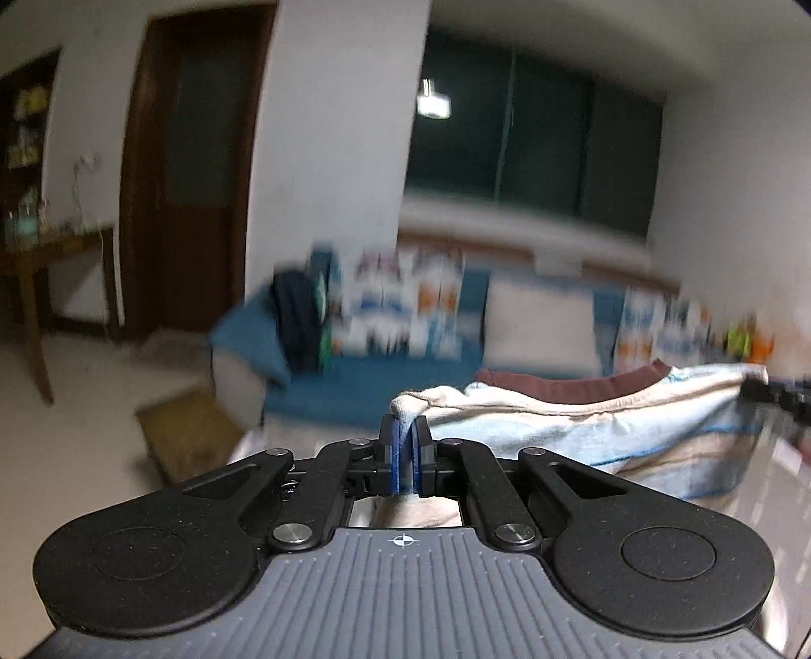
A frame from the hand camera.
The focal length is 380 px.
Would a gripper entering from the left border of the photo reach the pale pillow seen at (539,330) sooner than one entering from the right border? no
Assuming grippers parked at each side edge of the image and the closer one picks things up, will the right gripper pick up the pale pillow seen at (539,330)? yes
